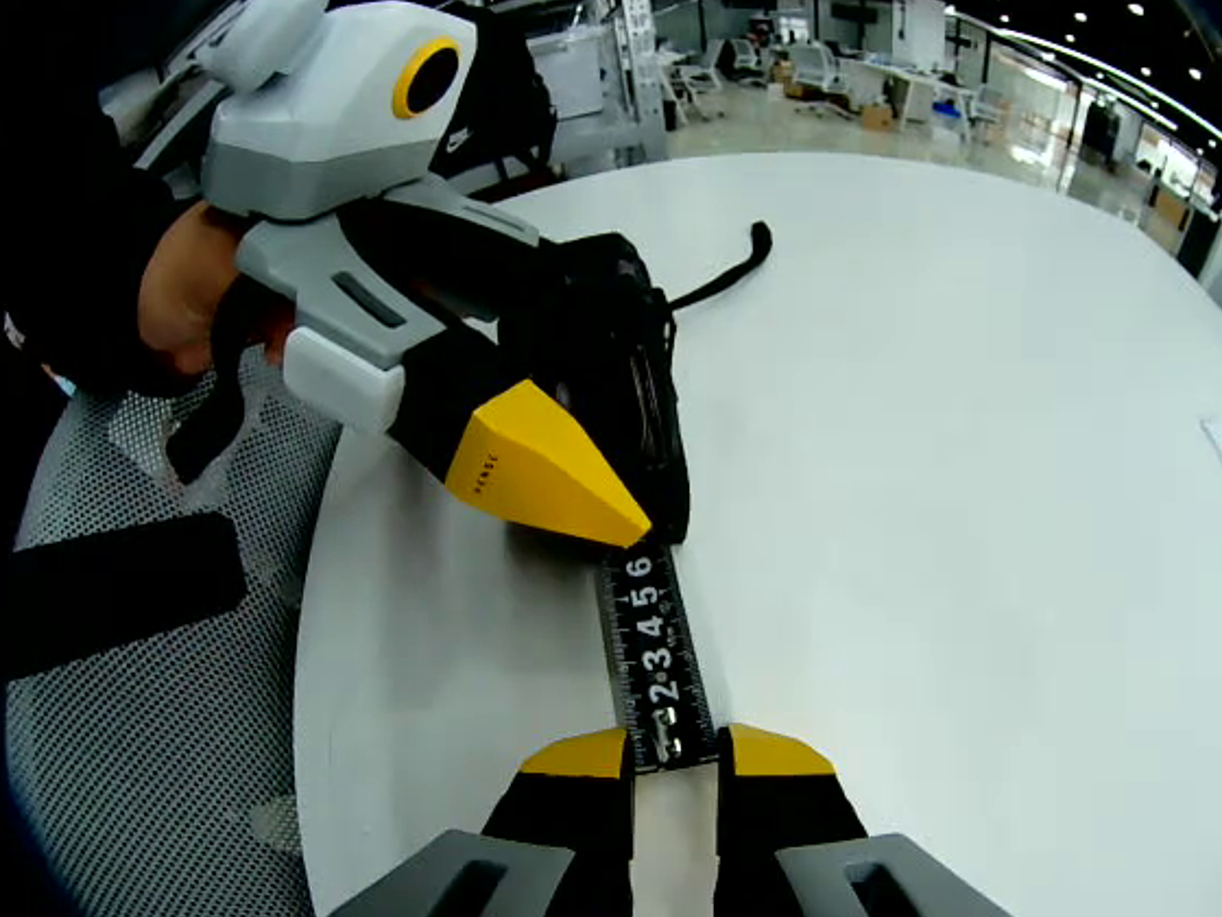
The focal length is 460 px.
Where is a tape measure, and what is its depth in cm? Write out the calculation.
Position in the image: (655, 675)
Opposite edges: (610, 668), (692, 647)
Apparent size = sqrt((692 - 610)^2 + (668 - 647)^2) = 85 px
Real size ≈ 2.3 cm
Distance = focal length * real size / apparent size = 460 * 2.3 / 85 = 12.4 cm
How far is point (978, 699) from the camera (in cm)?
11.7
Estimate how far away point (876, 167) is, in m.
0.381
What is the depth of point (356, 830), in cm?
10.7
